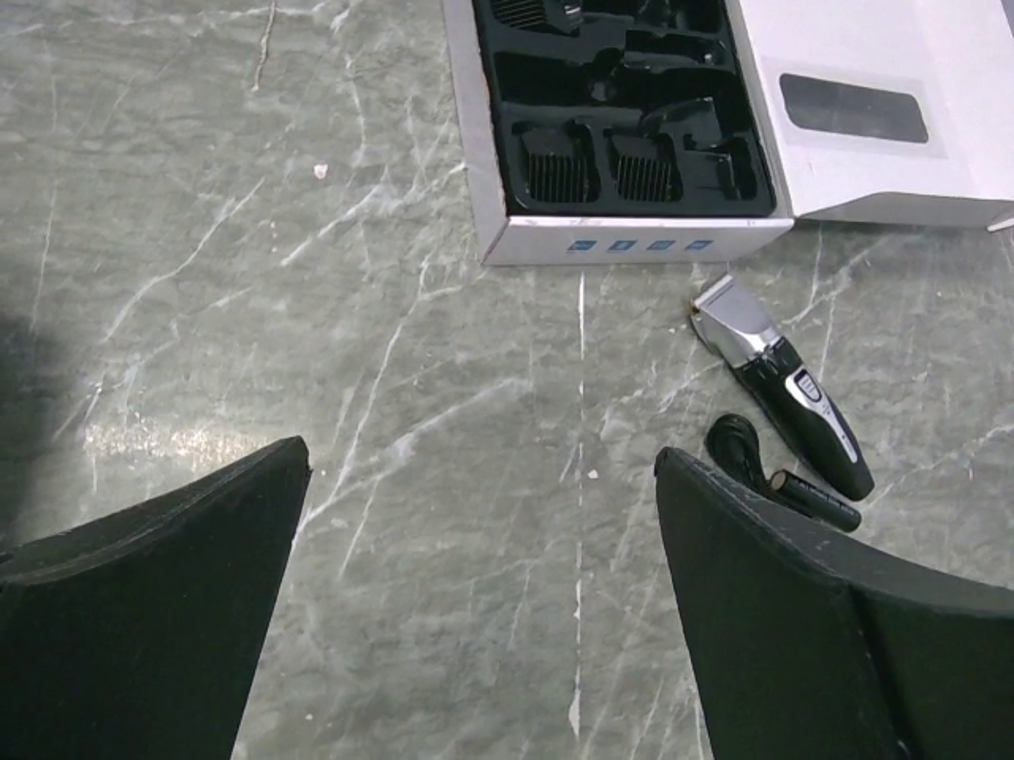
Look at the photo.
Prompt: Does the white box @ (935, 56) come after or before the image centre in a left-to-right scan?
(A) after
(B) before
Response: (A)

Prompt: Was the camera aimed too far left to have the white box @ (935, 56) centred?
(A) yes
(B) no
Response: (A)

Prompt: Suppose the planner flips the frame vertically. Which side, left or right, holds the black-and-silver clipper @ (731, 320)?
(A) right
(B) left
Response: (A)

